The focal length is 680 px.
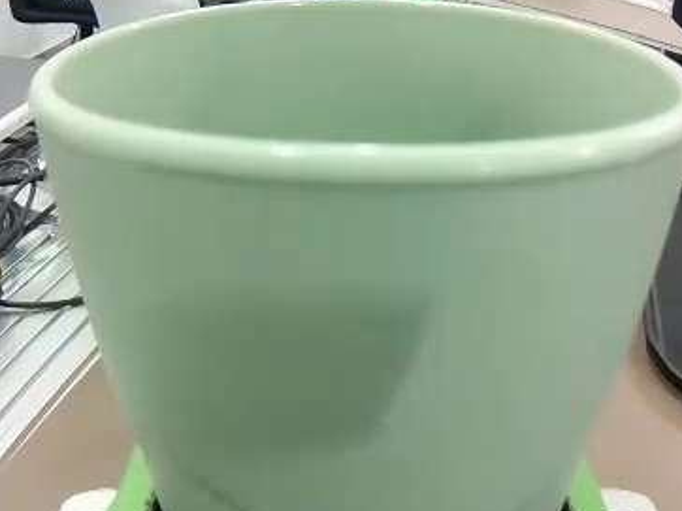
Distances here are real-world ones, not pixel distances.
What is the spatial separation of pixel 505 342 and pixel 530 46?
0.216ft

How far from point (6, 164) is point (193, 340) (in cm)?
80.9

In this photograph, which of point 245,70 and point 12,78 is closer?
point 245,70

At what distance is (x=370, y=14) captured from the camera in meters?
0.12

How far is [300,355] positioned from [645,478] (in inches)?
13.54

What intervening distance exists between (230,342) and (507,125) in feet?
0.24

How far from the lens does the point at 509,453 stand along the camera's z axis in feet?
0.24

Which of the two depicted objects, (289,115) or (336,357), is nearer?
(336,357)

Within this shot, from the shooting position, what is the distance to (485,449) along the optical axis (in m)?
0.07

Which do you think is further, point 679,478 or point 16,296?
point 16,296

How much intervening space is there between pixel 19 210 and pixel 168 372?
2.305 feet

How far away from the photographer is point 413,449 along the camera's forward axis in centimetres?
6.8

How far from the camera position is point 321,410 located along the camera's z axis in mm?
65

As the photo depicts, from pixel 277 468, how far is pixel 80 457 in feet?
0.93

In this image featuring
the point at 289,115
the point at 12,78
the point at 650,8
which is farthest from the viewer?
the point at 650,8

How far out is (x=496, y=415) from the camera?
68 millimetres

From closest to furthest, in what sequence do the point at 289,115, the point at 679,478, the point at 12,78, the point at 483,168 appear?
the point at 483,168
the point at 289,115
the point at 679,478
the point at 12,78

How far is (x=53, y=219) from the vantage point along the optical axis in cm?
72.1

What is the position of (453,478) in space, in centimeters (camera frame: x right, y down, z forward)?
(1.2, 2.5, 7.2)

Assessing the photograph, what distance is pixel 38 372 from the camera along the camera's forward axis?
1.765 ft

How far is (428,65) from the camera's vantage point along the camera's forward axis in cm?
12.1

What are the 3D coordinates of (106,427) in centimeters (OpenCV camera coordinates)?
(-12.2, 8.9, 33.3)

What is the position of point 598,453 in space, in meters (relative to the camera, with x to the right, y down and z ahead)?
(0.143, 0.110, 0.351)
